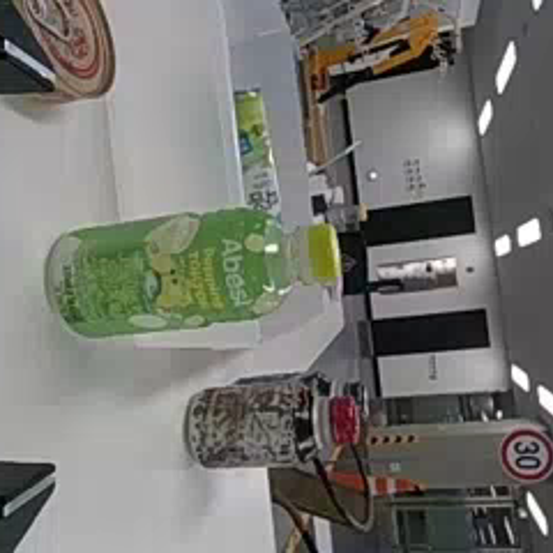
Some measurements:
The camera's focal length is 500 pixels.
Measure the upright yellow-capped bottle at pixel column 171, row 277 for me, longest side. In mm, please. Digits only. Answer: 147
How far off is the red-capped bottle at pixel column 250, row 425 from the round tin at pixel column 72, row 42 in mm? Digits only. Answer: 283
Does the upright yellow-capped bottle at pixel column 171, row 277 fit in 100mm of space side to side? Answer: Yes
